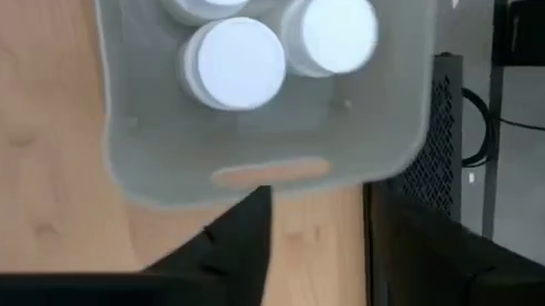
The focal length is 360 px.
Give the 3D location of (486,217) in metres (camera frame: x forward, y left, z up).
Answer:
(1.520, -0.927, -0.281)

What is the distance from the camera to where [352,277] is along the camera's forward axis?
27.9 cm

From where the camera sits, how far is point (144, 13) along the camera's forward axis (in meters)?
0.19

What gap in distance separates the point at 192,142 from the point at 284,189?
7.3 cm

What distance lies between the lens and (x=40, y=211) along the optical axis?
0.20m

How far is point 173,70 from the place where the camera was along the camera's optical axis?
0.20 m

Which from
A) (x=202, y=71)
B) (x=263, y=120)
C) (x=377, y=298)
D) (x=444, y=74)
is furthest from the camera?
(x=444, y=74)

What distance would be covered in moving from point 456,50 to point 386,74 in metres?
1.28

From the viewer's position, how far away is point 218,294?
54mm

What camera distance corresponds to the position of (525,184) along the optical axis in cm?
155.5

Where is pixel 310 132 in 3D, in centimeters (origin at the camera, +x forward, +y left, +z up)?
(22.3, -2.4, 1.3)

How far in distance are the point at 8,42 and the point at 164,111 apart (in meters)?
0.08

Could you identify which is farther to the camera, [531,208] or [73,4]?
[531,208]

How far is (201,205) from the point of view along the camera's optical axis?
14.1 centimetres

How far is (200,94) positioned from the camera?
14.8 centimetres

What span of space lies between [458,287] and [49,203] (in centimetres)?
20.4

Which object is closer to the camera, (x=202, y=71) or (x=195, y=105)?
(x=202, y=71)

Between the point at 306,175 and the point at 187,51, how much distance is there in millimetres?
76

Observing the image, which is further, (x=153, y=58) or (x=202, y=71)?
(x=153, y=58)

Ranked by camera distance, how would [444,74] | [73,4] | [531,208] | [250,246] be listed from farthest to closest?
[531,208]
[444,74]
[73,4]
[250,246]

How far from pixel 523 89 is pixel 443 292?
1699 millimetres

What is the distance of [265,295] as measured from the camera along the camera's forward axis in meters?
0.26

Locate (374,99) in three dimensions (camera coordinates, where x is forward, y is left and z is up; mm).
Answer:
(191, -55, 29)
